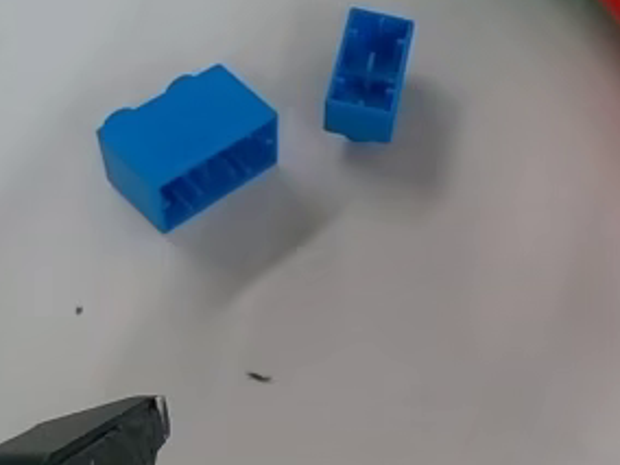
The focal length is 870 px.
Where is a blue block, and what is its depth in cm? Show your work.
Pixel: (182, 149)
Opposite edges: (117, 187), (259, 99)
Span in the image = √((259 - 117)² + (187 - 99)²) = 167 px
Physical span ≈ 3.5 cm
Distance from the camera = focal length × physical span / span in the image = 870 × 3.5 / 167 = 18.2 cm
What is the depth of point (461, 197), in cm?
19.2
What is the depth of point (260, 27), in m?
0.209
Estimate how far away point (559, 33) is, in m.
0.216
